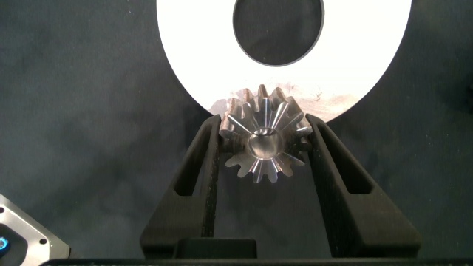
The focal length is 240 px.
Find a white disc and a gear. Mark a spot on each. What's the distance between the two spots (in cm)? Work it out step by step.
White disc: at (332, 77), depth: about 14.1 cm
Gear: at (264, 126), depth: about 10.7 cm
Difference across the image: about 5.3 cm
Depth difference = 14.1 - 10.7 = 3.4 cm
Distance = sqrt(difference across the image^2 + depth difference^2) = sqrt(5.3^2 + 3.4^2) = 6.3 cm
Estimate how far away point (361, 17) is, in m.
0.13
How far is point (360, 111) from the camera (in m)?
0.15
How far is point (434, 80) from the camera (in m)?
0.14
